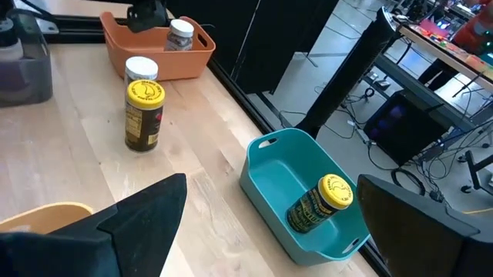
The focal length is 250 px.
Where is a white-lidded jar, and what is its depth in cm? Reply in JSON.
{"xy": [180, 41], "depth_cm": 49.3}
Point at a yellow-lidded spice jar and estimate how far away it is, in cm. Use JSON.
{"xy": [327, 198], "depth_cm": 32.8}
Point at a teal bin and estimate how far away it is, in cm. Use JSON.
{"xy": [288, 161], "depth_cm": 47.3}
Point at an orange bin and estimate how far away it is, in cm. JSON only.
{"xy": [182, 65], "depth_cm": 51.1}
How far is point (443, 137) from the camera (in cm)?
204.0
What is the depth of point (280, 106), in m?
2.143
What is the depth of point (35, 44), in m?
0.352
